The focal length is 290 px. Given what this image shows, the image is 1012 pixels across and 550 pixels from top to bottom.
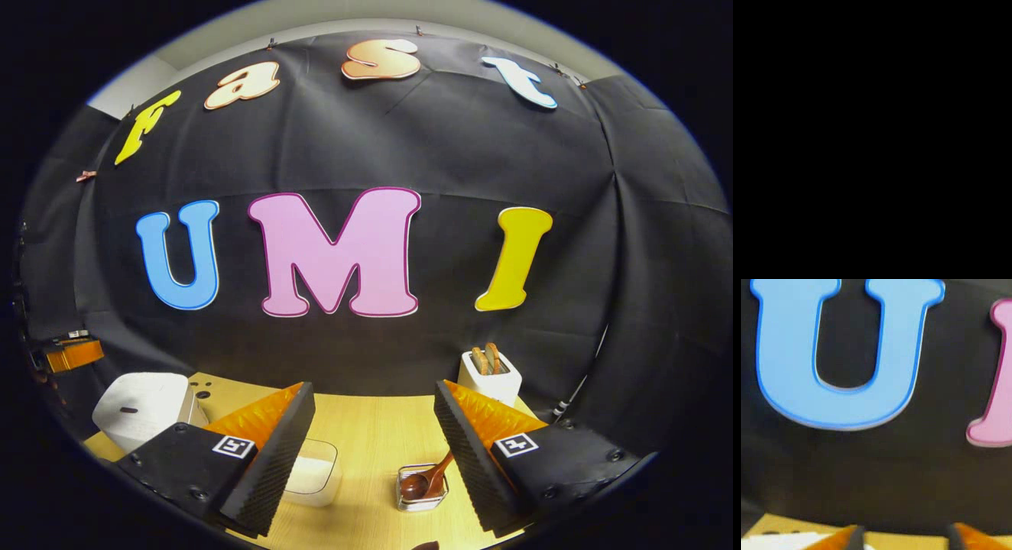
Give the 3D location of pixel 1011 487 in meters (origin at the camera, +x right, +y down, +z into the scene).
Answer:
(0.289, 0.186, 0.555)

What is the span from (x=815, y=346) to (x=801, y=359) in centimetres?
3.4

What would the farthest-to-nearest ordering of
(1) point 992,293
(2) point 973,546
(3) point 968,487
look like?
(3) point 968,487 > (1) point 992,293 > (2) point 973,546

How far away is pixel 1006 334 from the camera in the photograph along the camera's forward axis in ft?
1.399

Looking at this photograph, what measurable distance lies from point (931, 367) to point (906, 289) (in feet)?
0.509

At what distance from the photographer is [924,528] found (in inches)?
24.22

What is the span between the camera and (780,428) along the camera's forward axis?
516 mm

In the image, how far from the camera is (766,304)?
1.428 feet

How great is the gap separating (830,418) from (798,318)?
201mm

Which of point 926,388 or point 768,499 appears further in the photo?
point 768,499

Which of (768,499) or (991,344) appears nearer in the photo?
(991,344)

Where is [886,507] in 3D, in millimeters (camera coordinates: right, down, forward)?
(18, 229, 590)

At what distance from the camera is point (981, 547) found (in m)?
0.101

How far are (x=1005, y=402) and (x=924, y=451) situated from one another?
0.181 m

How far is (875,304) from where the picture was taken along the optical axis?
43.4 centimetres

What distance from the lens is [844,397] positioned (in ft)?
1.568

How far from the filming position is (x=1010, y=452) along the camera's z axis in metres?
0.517

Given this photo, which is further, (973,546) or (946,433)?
(946,433)

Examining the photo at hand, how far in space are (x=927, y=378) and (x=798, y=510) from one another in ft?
1.469

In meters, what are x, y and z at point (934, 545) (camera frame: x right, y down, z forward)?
(0.136, 0.374, 0.638)

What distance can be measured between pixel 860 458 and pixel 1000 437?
0.882 ft

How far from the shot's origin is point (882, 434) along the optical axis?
51.0 centimetres

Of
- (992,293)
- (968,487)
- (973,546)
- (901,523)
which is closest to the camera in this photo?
(973,546)
